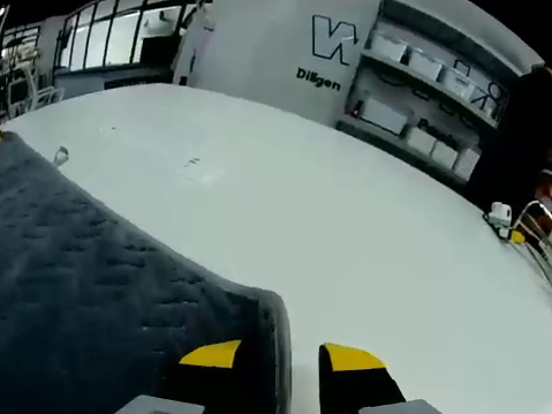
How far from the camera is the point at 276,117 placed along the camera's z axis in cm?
66.0

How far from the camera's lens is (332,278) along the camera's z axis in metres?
0.19

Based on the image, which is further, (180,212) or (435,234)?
(435,234)

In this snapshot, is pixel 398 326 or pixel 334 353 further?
pixel 398 326

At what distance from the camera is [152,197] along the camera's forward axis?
8.54 inches

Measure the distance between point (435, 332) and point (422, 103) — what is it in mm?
2425

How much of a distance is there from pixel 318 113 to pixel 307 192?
2.22m

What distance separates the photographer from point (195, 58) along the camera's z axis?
2092 mm

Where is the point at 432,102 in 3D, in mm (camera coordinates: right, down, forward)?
(1489, -1056, 1849)

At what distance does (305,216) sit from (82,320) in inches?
8.78

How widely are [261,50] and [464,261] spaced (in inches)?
99.81

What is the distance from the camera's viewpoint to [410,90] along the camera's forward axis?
189.3cm

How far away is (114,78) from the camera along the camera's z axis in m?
1.62

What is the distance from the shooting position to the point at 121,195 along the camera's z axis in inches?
8.15

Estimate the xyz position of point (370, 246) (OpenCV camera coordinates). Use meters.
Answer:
(0.100, 0.040, 0.244)

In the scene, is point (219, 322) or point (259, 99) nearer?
point (219, 322)

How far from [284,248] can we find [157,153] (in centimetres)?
21.9

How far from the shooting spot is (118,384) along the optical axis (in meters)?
0.08

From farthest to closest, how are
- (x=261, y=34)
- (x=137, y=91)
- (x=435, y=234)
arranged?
(x=261, y=34) → (x=137, y=91) → (x=435, y=234)

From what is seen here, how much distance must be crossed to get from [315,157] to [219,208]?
0.26m

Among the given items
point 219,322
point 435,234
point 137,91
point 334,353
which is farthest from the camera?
point 137,91

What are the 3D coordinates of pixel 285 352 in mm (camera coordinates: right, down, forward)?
(5, 71, 105)

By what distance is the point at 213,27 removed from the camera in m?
2.02
